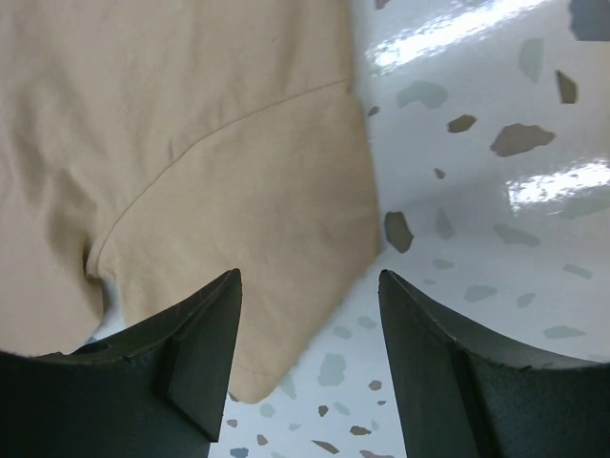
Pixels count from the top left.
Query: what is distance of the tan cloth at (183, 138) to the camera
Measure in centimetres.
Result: 19.5
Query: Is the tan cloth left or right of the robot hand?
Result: left
